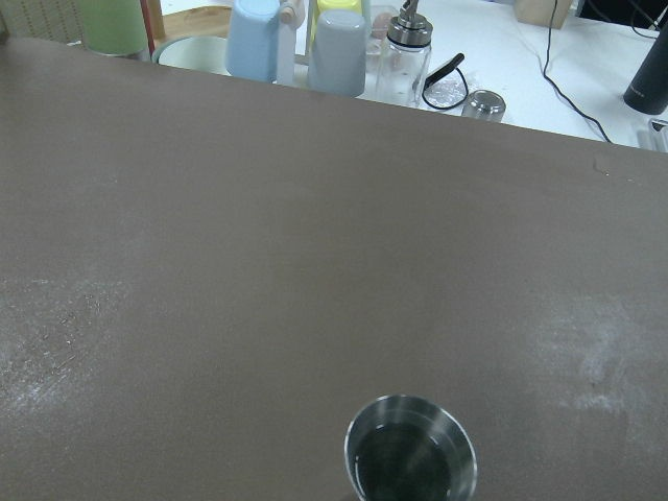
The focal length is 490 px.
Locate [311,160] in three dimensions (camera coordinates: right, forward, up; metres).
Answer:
(-0.022, 0.466, 0.089)

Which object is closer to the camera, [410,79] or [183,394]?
[183,394]

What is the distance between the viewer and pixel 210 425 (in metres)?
0.29

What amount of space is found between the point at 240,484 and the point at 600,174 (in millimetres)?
453

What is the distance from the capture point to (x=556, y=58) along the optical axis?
926mm

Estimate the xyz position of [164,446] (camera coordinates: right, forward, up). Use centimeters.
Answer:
(-9.6, 27.5, -10.9)

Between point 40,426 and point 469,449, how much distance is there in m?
0.24

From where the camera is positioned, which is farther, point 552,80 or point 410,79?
point 552,80

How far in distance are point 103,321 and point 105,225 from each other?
0.09 metres

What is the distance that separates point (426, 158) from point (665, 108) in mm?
590

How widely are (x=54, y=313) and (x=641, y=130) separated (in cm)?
85.1

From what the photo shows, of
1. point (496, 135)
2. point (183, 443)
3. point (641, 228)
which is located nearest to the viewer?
point (183, 443)

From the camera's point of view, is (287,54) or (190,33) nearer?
(287,54)

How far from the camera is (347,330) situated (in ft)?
1.12

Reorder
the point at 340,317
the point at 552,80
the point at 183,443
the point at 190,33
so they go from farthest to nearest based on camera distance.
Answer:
the point at 552,80, the point at 190,33, the point at 340,317, the point at 183,443

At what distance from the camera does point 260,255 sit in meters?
0.38

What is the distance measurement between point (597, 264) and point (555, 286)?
53 mm

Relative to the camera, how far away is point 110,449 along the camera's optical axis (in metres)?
0.27

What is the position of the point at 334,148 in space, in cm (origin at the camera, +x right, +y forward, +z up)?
(0.0, 48.2, 10.4)

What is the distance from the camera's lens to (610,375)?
1.112 ft

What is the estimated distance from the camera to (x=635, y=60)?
0.97m

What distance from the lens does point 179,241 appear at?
0.38 meters

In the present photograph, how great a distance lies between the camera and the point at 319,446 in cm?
28.4
